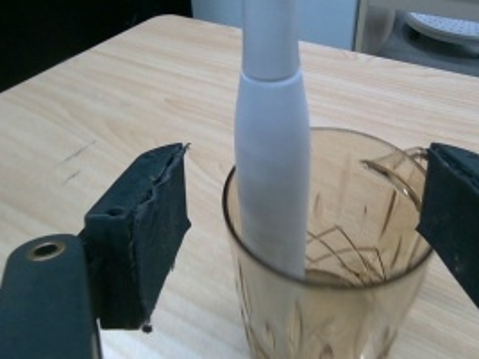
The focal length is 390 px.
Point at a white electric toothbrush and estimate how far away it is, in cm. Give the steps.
Location: (272, 133)
Endpoints: (236, 104), (306, 104)
Size in the image = 306 - 236 = 70 px
Real size ≈ 2.0 cm
Distance = focal length * real size / size in the image = 390 * 2.0 / 70 = 11.1 cm
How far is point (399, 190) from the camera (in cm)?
15.9
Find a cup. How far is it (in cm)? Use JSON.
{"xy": [327, 315], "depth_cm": 12.1}
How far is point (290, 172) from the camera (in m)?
0.119
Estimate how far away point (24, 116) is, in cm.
35.8
